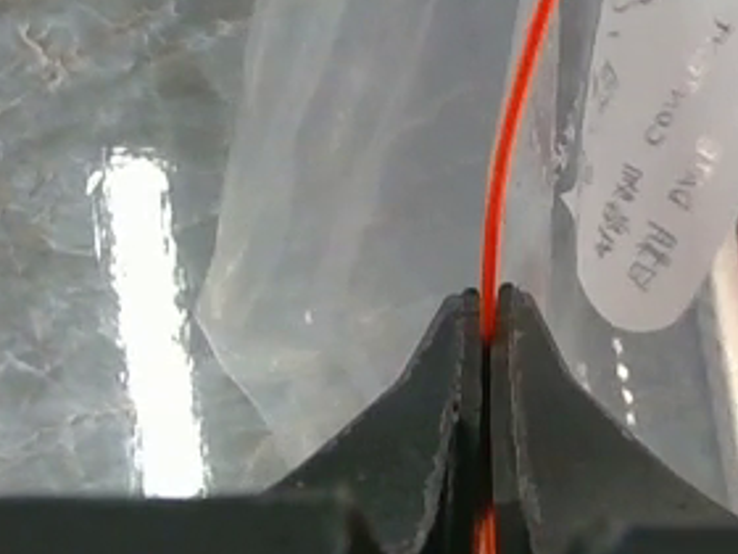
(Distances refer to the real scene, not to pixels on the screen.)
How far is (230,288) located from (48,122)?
8.2 centimetres

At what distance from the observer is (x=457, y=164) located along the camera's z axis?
36.9cm

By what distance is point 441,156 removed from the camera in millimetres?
369

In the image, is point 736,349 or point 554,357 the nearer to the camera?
point 554,357

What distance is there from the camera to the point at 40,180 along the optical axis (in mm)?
362

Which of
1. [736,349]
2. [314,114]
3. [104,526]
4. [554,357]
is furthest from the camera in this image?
[314,114]

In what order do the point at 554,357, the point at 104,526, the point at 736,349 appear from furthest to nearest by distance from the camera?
1. the point at 736,349
2. the point at 554,357
3. the point at 104,526

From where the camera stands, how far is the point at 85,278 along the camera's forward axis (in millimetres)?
368

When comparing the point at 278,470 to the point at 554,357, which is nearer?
the point at 554,357

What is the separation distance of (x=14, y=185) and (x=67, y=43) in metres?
0.051

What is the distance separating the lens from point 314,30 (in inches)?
14.22

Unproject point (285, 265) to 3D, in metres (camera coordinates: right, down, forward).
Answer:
(-0.028, -0.005, 0.373)

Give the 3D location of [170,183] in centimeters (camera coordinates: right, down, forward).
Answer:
(-6.7, -3.3, 36.5)

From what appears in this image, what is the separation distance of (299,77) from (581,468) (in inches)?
11.51

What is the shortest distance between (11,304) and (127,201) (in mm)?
51

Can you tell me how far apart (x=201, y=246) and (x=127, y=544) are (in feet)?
1.110

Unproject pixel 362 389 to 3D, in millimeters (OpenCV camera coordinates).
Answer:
(-1, 40, 381)

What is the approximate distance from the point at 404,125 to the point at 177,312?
102 millimetres

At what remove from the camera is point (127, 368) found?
1.226 feet

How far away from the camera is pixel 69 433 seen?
14.78 inches

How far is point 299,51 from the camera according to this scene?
0.362 m

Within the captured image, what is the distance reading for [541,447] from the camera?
9.1cm
